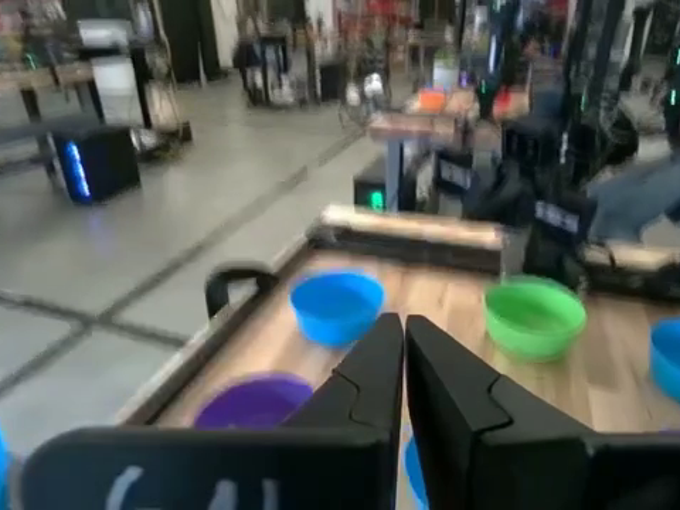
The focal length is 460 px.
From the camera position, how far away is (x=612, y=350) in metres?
0.539

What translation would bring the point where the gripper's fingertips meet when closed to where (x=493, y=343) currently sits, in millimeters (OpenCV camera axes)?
(175, 90, 450)

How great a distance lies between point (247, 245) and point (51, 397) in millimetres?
1386

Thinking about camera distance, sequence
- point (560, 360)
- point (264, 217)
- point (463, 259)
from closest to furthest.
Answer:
point (560, 360), point (463, 259), point (264, 217)

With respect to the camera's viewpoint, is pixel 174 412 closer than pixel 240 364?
Yes

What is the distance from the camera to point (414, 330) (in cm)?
9.4

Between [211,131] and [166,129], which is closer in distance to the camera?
[166,129]

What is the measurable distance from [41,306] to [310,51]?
4466 millimetres

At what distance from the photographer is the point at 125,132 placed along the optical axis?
3.657 meters

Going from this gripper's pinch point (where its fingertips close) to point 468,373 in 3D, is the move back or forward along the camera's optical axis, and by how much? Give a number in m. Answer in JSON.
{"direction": "back", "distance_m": 0.035}

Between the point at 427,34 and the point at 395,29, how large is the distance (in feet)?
1.201

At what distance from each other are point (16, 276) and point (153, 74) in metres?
3.043

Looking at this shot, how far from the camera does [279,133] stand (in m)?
5.323

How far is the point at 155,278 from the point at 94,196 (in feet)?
4.559

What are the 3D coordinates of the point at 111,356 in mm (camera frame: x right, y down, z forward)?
(-946, 421, 1947)

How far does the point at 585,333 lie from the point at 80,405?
1748mm

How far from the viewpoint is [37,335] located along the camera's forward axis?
209.1 centimetres

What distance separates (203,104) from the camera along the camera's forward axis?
639.1 cm

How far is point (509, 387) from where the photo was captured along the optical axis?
6.9 cm

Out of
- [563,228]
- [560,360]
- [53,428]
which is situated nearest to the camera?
[563,228]

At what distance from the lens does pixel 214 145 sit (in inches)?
196.83

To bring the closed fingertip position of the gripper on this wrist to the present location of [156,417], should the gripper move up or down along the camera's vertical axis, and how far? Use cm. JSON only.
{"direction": "down", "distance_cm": 14.4}

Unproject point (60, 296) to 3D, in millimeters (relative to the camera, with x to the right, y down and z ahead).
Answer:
(-1409, 212, 2385)

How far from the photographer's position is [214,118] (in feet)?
19.636

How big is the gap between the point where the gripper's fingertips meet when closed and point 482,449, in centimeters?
5.1

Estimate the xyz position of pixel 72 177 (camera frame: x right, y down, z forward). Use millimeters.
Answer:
(-1954, -565, 3471)

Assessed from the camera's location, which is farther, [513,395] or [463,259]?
[463,259]
